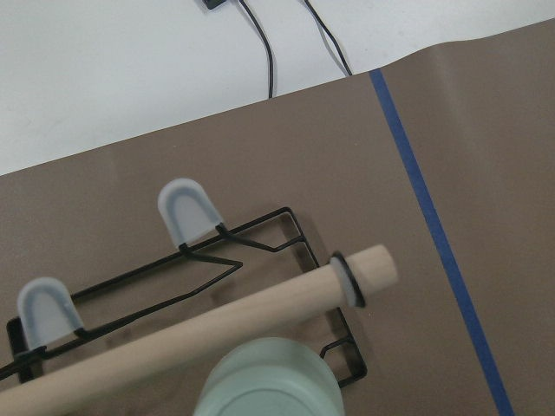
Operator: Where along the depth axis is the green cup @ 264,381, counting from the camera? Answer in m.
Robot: approximately 0.143 m
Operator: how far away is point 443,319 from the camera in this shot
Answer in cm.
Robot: approximately 29.4 cm
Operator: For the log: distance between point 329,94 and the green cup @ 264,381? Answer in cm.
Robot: approximately 25.3 cm
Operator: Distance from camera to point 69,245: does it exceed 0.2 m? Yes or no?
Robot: yes
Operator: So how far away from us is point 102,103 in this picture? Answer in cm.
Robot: approximately 45.9 cm
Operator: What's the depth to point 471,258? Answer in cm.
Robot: approximately 30.2 cm
